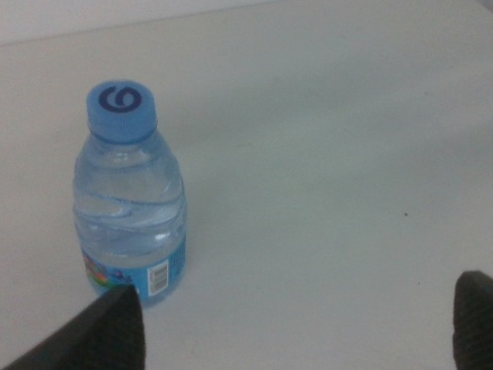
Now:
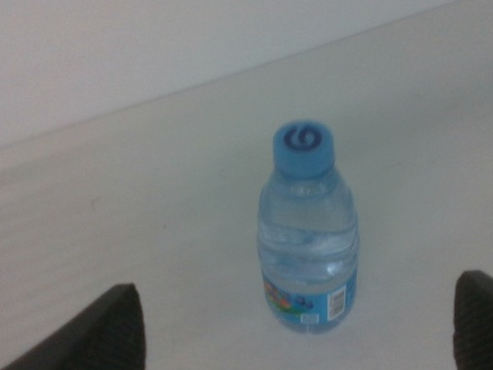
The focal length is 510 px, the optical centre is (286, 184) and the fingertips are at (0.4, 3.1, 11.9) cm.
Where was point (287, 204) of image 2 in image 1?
[104, 170]
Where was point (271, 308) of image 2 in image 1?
[90, 283]
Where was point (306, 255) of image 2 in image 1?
[124, 226]
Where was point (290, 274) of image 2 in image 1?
[107, 246]
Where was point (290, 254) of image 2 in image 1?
[107, 225]
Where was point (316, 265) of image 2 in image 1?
[135, 237]
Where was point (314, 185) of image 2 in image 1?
[133, 151]
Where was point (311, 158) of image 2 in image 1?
[130, 121]
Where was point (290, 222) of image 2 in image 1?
[107, 191]
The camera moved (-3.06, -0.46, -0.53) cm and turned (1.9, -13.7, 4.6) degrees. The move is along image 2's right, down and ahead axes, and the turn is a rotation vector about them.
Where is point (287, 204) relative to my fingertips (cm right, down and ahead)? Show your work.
In image 1: (104, 170)
Lens distortion: small
Corrected for the turn = (104, 170) rotated by (-1.9, 13.7, -4.6) degrees = (233, 196)
Shift in x = 233 - 287 = -54 px
Pixels from centre = 233 - 286 = -53 px
Depth = (focal length * move right - pixels from centre * move ahead) / shift = (510 * (-3.06) - (-53) * (-0.53)) / (-54) = (-1560.6 - 28.09) / (-54) = -1588.69 / (-54) = 29.4 cm
Right of the camera = (x - centre x) * depth / focal length = (287 - 286) * 29.4 / 510 = 0.1 cm
Down from the camera = (y - centre y) * depth / focal length = (204 - 184) * 29.4 / 510 = 1.2 cm
Offset = (right, down, depth) - fingertips = (0.1, 1.2, 29.4) - (0.4, 3.1, 11.9) = (-0.3, -1.9, 17.5) cm
Is that point where the fingertips would close? no
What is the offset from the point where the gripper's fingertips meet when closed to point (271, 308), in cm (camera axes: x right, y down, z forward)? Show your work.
In image 1: (90, 283)
Lens distortion: small
Corrected for the turn = (90, 283) rotated by (-1.9, 13.7, -4.6) degrees = (228, 304)
Shift in x = 228 - 271 = -43 px
Pixels from centre = 228 - 286 = -58 px
Depth = (focal length * move right - pixels from centre * move ahead) / shift = (510 * (-3.06) - (-58) * (-0.53)) / (-43) = (-1560.6 - 30.74) / (-43) = -1591.34 / (-43) = 37.0 cm
Right of the camera = (x - centre x) * depth / focal length = (271 - 286) * 37.0 / 510 = -1.1 cm
Down from the camera = (y - centre y) * depth / focal length = (308 - 184) * 37.0 / 510 = 9.0 cm
Offset = (right, down, depth) - fingertips = (-1.1, 9.0, 37.0) - (0.4, 3.1, 11.9) = (-1.5, 5.9, 25.1) cm
Is that point where the fingertips would close? no
